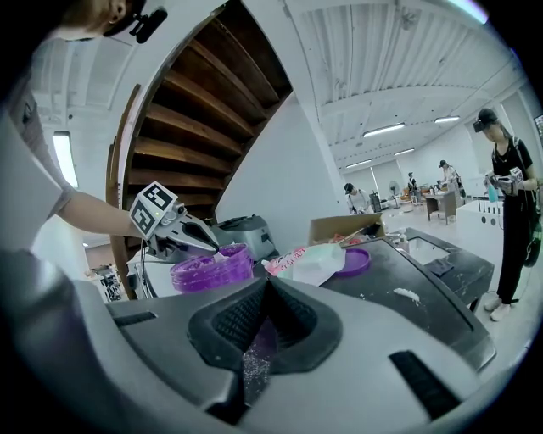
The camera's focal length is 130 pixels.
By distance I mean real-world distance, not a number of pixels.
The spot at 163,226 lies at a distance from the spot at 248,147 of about 65 in.
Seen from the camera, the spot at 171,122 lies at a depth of 28 in.
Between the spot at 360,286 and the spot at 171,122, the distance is 55 in.
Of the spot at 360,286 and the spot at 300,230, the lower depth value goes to the spot at 360,286.
